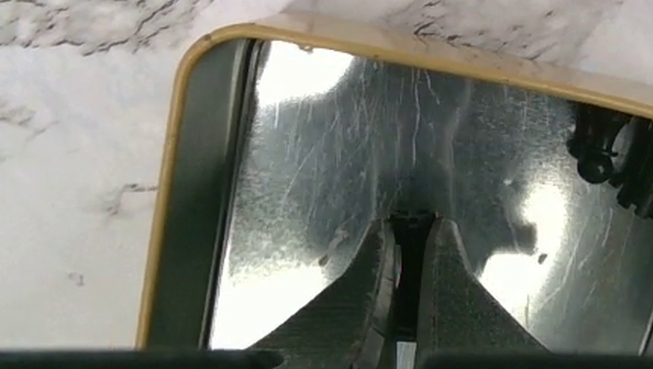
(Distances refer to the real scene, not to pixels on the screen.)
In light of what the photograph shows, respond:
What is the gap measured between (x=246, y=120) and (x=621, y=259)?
10.1 cm

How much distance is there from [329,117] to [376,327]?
8.2cm

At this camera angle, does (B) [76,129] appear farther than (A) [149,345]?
Yes

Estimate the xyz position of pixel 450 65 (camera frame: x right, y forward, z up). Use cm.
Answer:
(2.1, 10.7, 2.0)

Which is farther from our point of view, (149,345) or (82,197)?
(82,197)

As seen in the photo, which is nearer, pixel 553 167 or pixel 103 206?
pixel 553 167

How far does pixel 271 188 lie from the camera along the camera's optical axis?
6.59 inches

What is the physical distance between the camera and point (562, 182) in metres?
0.156

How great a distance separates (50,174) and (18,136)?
0.012 meters

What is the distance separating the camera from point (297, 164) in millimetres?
165

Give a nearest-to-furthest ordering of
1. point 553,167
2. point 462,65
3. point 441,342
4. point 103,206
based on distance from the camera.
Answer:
point 441,342 → point 462,65 → point 553,167 → point 103,206

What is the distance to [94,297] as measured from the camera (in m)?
0.186

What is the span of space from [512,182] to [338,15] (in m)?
0.058

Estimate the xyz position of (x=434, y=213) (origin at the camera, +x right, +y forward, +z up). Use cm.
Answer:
(2.7, 16.4, -0.7)

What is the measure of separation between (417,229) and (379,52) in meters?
0.042

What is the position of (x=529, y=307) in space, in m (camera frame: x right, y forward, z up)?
(0.053, 0.167, -0.032)

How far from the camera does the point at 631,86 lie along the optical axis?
134mm

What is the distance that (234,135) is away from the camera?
16.0 cm

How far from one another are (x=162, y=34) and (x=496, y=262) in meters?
0.099

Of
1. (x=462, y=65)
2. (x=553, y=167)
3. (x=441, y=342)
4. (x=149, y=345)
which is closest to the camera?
(x=441, y=342)

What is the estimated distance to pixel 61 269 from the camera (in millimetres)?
185

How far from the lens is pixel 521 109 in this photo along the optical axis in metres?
0.153

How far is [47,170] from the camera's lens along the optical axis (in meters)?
0.177
